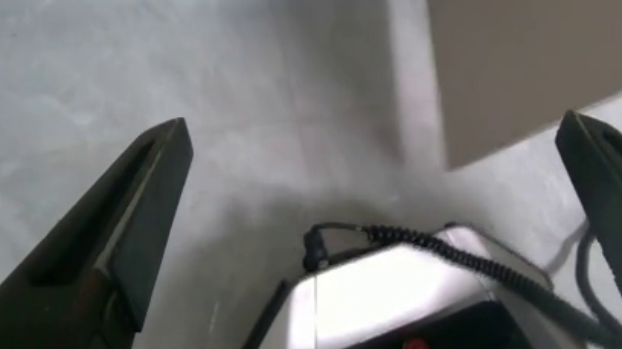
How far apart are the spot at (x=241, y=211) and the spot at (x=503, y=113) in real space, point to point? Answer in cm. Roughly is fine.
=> Around 43 centimetres.
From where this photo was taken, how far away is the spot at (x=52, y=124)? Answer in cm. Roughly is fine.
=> Maybe 78 centimetres.
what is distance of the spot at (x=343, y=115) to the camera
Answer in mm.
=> It's roughly 890 millimetres from the lens.
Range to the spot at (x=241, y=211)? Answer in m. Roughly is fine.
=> Roughly 0.82 metres from the viewpoint.
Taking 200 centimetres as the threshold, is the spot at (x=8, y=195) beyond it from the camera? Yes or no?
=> no
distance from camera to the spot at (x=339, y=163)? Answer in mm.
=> Close to 869 millimetres.
